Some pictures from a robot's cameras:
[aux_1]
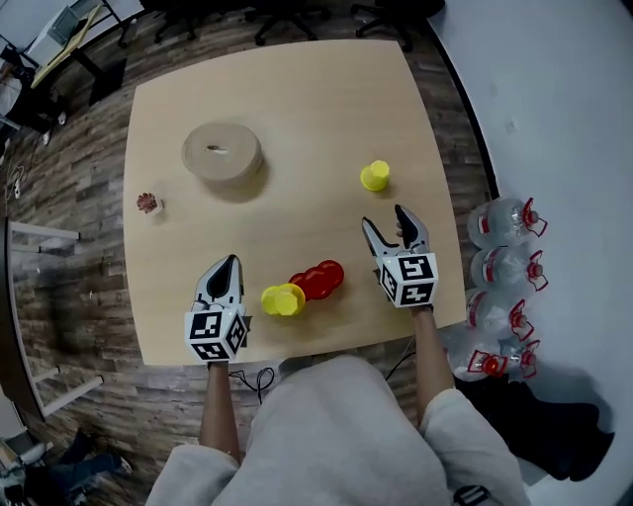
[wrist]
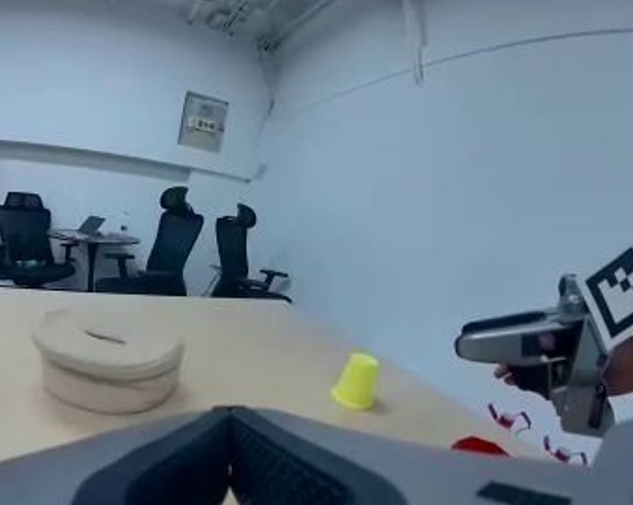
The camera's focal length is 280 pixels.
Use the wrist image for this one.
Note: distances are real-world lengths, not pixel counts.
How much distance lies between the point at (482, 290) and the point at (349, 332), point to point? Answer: Roughly 0.87 meters.
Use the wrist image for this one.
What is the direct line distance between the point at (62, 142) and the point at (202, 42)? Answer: Roughly 1.71 meters.
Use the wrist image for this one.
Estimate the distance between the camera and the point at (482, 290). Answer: Roughly 1.34 meters.
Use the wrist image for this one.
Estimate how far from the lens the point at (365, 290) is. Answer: Roughly 1.86 meters.
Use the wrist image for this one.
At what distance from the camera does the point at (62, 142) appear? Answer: Roughly 1.68 meters.
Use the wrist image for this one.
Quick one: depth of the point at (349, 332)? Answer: Roughly 1.90 meters.
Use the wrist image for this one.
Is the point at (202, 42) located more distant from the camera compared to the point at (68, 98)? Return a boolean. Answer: True
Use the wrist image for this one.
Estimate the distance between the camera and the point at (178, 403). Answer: Roughly 0.32 meters.
